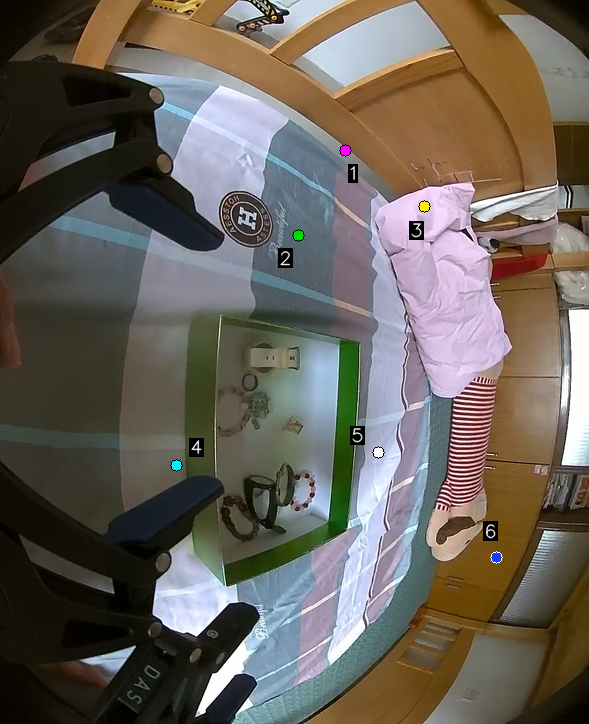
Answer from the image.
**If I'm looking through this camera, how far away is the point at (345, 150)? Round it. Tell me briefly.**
Estimated at 0.43 m.

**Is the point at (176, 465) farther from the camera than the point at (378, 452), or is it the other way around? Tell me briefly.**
That's the point at (378, 452).

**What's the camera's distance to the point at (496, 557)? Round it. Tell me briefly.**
0.87 m from the camera.

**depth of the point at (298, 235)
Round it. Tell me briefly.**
Depth: 0.38 m.

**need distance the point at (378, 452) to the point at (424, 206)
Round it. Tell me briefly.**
About 0.54 m.

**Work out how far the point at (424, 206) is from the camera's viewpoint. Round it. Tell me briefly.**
I'd estimate 0.49 m.

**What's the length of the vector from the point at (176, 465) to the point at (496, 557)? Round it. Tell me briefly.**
I'd say 1.54 m.

